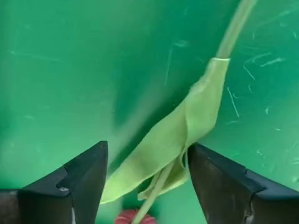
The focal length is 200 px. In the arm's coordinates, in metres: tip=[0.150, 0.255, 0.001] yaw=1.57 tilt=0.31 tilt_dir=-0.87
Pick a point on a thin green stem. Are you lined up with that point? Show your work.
Thin green stem: at (233, 28)
Where the gripper would land: (150, 149)
Offset right in the picture: about 0.029 m
Offset up in the picture: about 0.061 m
Picture right, in the arm's axes = (cos(yaw), sin(yaw)) = (cos(1.57), sin(1.57)) = (0.001, 1.000)
Picture up, in the arm's axes = (-sin(yaw), cos(yaw)) = (-1.000, 0.001)
Move = offset right * picture right + offset up * picture up = 0.029 * (0.001, 1.000) + 0.061 * (-1.000, 0.001) = (-0.061, 0.029) m
Target = tip + move = (0.150, 0.255) + (-0.061, 0.029) = (0.089, 0.284) m
Distance to move = sqrt((-0.061)^2 + 0.029^2) = 0.068 m
Lined up (within 0.02 m)? 0.068 >= 0.02, so no
